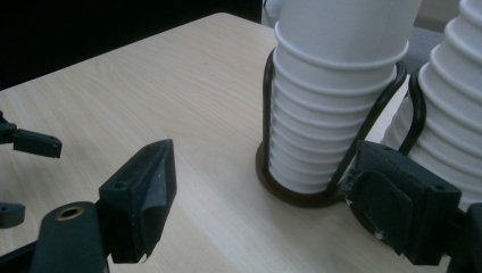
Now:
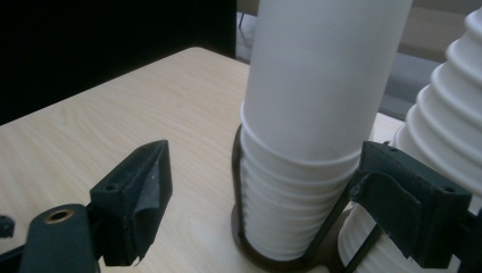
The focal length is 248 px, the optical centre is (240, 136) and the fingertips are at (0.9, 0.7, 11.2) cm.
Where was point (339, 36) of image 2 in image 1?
out of view
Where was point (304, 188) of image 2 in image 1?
[334, 98]
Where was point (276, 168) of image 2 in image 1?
[308, 79]
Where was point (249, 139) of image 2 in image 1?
[282, 52]
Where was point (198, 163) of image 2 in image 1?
[224, 112]
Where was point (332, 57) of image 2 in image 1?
out of view
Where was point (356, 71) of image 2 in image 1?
out of view
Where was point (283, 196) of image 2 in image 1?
[313, 110]
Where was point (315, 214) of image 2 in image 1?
[343, 134]
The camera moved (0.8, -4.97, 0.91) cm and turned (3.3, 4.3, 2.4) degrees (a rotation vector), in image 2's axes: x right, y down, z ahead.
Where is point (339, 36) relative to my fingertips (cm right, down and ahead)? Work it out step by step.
Match in image 1: out of view, so can't triangulate
Depth ≈ 10.7 cm
Right of the camera = (x - centre x) * depth / focal length = (339 - 240) * 10.7 / 248 = 4.3 cm
Down from the camera = (y - centre y) * depth / focal length = (36 - 136) * 10.7 / 248 = -4.3 cm
From the fingertips = (right, down, depth) - fingertips = (4.3, -4.3, 10.7) - (0.9, 0.7, 11.2) = (3.4, -5.0, -0.5) cm
Is that point where the fingertips would close? no
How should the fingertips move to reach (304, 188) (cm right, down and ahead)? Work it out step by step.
Match in image 1: (334, 98)
Lens distortion: small
Without the rotation = (334, 98) rotated by (-3.3, -4.3, -2.4) degrees = (311, 110)
Parallax in y = 110 - 188 = -78 px
Pixels from centre = 110 - 136 = -26 px
Depth = (focal length * move down - pixels from centre * move ahead) / parallax = (248 * (-4.97) - (-26) * 0.91) / (-78) = (-1232.56 - (-23.66)) / (-78) = -1208.9 / (-78) = 15.5 cm
Right of the camera = (x - centre x) * depth / focal length = (304 - 240) * 15.5 / 248 = 4.0 cm
Down from the camera = (y - centre y) * depth / focal length = (188 - 136) * 15.5 / 248 = 3.2 cm
From the fingertips = (right, down, depth) - fingertips = (4.0, 3.2, 15.5) - (0.9, 0.7, 11.2) = (3.1, 2.5, 4.3) cm
Is that point where the fingertips would close? no
